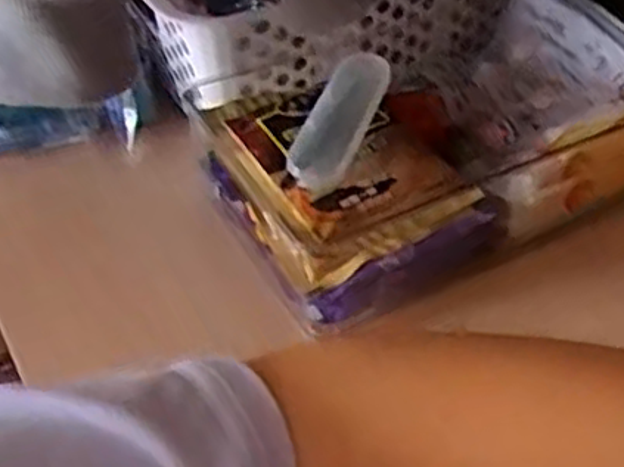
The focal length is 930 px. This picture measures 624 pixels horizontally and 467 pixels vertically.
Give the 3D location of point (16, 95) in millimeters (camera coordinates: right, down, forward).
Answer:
(-112, -53, 369)

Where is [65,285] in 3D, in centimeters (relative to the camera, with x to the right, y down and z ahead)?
(-14.2, 3.0, 56.0)

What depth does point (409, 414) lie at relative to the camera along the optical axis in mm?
235

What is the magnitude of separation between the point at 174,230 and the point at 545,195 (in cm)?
20.7

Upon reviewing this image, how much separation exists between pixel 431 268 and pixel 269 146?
3.96 inches

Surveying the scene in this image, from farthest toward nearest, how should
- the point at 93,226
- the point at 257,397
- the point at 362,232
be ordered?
the point at 93,226 > the point at 362,232 > the point at 257,397

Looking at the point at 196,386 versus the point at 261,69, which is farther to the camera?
the point at 261,69

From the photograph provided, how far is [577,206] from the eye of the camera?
1.506 feet

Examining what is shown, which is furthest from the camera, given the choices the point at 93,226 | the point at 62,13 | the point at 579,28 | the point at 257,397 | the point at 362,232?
the point at 93,226

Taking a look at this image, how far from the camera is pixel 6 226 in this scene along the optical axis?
0.54 meters

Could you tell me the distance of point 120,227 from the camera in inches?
20.78

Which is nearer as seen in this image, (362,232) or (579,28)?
(362,232)

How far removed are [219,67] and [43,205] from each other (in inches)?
4.99

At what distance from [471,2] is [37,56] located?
0.27 m

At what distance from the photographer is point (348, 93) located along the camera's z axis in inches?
18.19

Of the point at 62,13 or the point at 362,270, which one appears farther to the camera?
the point at 362,270

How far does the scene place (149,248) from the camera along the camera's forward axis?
53.9cm

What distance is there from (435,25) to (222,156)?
16.0cm

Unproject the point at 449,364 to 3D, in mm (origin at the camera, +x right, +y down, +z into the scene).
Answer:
(36, 34, 241)

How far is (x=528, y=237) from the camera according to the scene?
1.505 ft

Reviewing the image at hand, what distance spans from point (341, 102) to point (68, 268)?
19.9 centimetres

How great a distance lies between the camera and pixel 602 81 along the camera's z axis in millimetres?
484

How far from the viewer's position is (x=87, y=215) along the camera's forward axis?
52.4 centimetres
